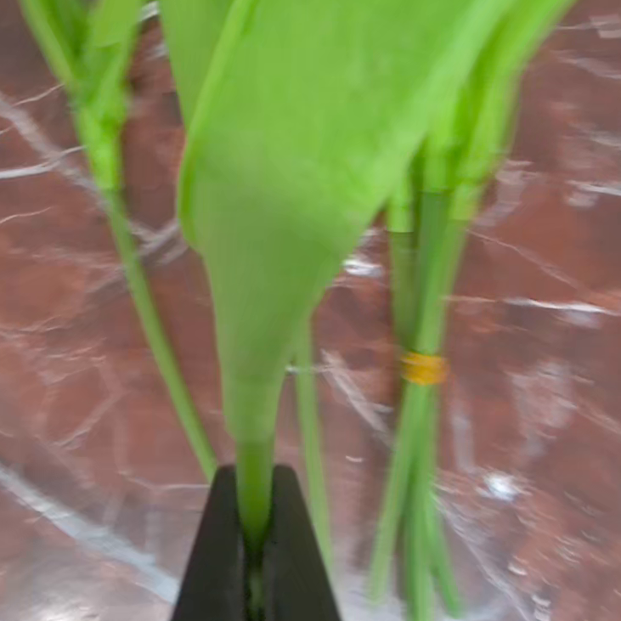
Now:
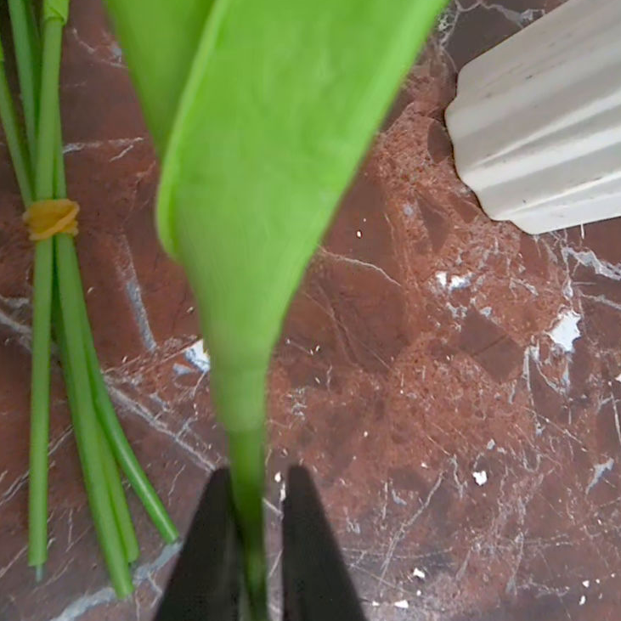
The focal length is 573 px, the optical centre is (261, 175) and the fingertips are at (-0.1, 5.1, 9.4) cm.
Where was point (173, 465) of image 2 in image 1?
[463, 560]
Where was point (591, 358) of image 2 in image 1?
out of view
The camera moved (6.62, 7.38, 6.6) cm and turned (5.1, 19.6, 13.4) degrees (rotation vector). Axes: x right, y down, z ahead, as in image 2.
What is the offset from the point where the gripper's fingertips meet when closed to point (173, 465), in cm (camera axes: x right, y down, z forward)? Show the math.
In image 1: (463, 560)
Lens distortion: small
Without the rotation = (463, 560) rotated by (-5.1, -19.6, -13.4) degrees = (352, 567)
Parallax in x = 352 - 173 = 179 px
Pixels from centre = 352 - 261 = 91 px
Depth = (focal length * move right - pixels from centre * move ahead) / parallax = (573 * 6.62 - 91 * 6.6) / 179 = (3793.26 - 600.6) / 179 = 3192.66 / 179 = 17.8 cm
Right of the camera: about -2.7 cm
Down from the camera: about 8.4 cm
Offset = (right, down, depth) - fingertips = (-2.7, 8.4, 17.8) - (-0.1, 5.1, 9.4) = (-2.6, 3.3, 8.4) cm
Between the fingers? no
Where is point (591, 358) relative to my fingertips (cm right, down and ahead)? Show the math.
In image 1: out of view, so can't triangulate
Depth: about 26.6 cm
Right of the camera: about 15.4 cm
Down from the camera: about 7.9 cm
Offset = (right, down, depth) - fingertips = (15.4, 7.9, 26.6) - (-0.1, 5.1, 9.4) = (15.5, 2.8, 17.2) cm
Between the fingers? no
